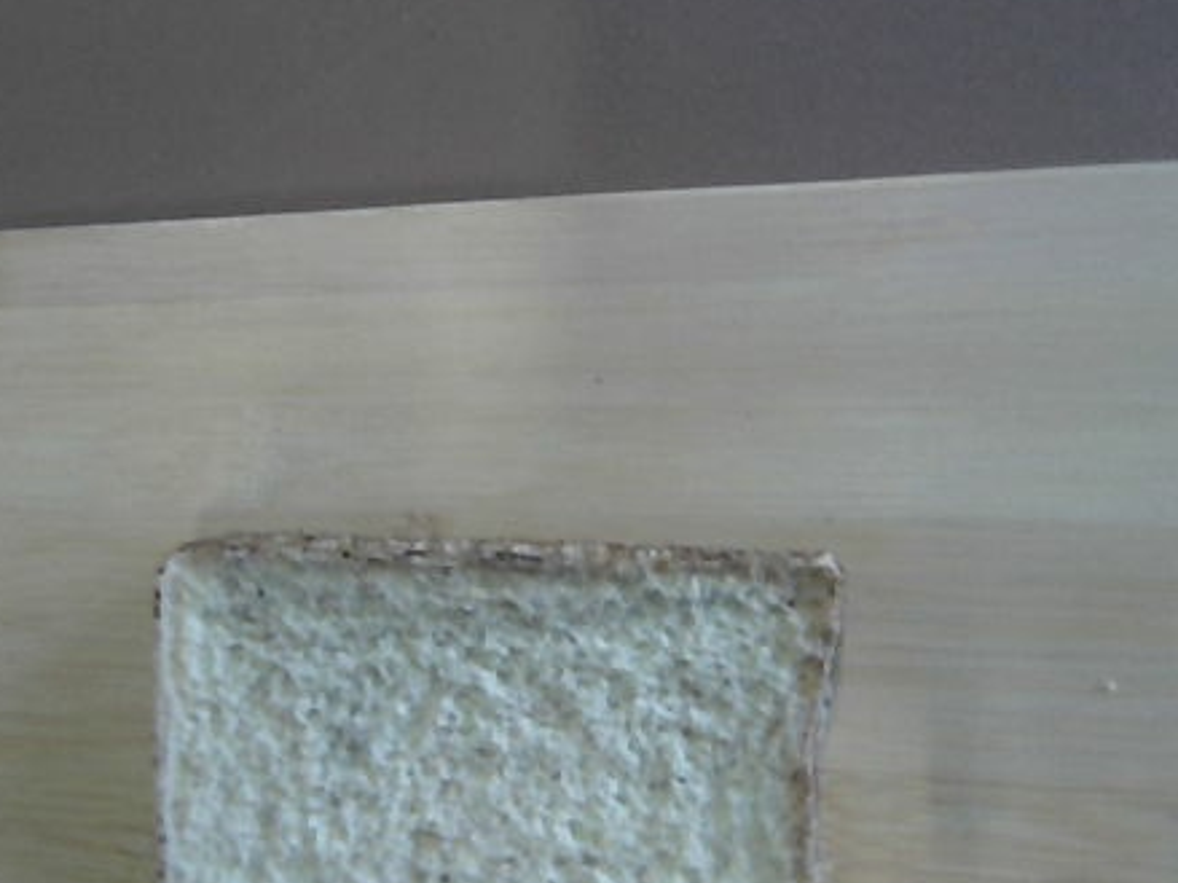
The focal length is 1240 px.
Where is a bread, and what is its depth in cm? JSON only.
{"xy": [446, 752], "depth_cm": 20.0}
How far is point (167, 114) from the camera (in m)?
0.250
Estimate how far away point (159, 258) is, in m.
0.240
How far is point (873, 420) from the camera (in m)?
0.199
